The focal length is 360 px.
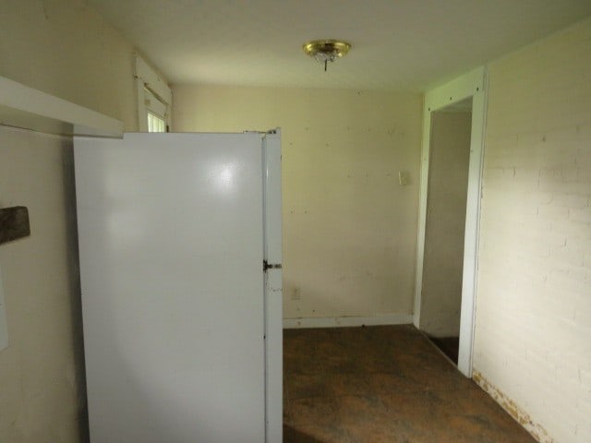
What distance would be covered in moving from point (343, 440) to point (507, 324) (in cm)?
123

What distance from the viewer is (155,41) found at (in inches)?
79.7

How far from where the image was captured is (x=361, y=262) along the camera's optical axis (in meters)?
3.44

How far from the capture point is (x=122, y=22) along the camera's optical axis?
1745 millimetres

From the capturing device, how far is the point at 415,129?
333cm

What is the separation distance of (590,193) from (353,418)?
1758 millimetres

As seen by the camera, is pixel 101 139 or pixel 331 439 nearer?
pixel 101 139

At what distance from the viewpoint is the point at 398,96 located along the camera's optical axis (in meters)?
3.28

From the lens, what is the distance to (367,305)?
3.50 meters

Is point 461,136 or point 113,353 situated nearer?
point 113,353

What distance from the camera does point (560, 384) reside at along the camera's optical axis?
1.84m

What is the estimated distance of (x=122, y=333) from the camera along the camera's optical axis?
138cm

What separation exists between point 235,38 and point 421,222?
7.52 feet

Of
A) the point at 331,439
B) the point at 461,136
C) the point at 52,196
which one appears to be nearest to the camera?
the point at 52,196

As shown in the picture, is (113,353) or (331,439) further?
(331,439)

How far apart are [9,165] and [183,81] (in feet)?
7.15

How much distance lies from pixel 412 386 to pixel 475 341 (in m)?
0.55

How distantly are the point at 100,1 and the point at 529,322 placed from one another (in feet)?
8.83

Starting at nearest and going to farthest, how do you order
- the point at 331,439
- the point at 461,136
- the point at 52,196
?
the point at 52,196
the point at 331,439
the point at 461,136

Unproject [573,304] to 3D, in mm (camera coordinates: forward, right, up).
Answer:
(1753, 1357, -403)

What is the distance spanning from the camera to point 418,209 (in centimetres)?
343

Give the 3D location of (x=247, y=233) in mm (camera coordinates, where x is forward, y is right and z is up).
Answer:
(1352, -182, -47)

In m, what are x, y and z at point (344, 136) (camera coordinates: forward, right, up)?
(3.27, 0.45, 0.78)
